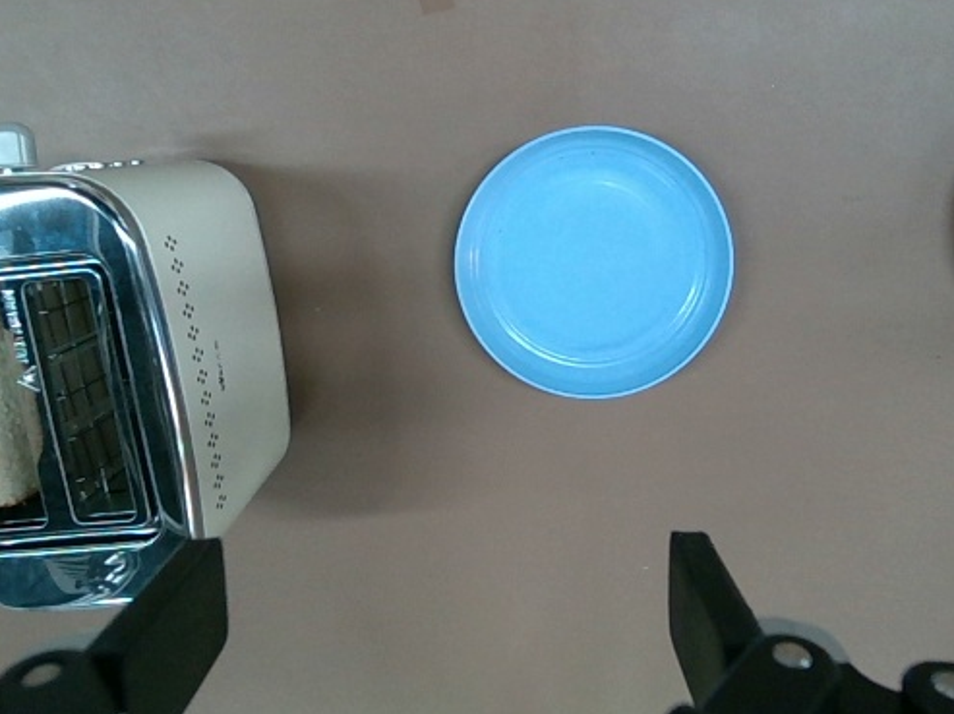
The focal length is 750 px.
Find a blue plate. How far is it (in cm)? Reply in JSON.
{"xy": [595, 248], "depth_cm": 54.7}
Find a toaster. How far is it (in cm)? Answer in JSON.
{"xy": [120, 271], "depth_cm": 38.8}
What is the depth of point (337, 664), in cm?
63.0
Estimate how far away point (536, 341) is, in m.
0.561
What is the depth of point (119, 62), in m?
0.547
